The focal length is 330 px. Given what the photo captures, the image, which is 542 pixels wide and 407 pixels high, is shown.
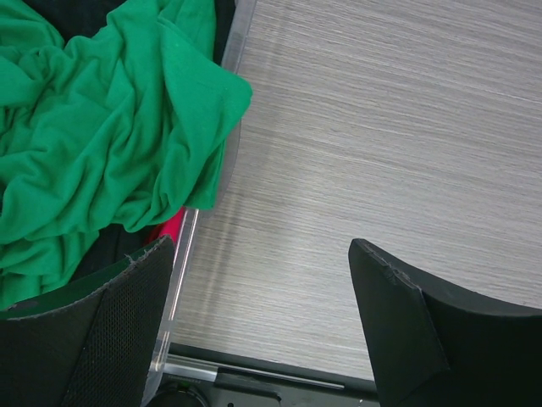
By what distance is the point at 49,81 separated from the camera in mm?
241

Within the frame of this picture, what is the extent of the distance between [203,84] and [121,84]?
77mm

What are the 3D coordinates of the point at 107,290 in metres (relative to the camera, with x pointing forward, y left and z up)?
(0.087, 0.043, -0.022)

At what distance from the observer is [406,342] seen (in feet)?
0.306

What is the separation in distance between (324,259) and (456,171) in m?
0.171

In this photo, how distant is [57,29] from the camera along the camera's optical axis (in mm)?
276

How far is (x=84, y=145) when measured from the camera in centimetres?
22.8

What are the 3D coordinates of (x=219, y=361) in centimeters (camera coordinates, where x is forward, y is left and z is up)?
(33.7, 5.3, -15.9)

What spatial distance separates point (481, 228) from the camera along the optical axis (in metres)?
0.356

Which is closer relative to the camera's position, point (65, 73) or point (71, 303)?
point (71, 303)

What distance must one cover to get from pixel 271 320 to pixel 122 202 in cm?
19.2

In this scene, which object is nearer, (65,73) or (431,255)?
(65,73)

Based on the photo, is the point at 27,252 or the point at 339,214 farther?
the point at 339,214

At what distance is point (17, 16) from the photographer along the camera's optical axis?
270mm

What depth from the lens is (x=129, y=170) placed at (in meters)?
0.239

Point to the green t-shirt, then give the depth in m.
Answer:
[93, 144], 0.221 m

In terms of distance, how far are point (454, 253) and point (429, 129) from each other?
0.445 ft

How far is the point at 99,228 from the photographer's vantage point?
23.3 cm
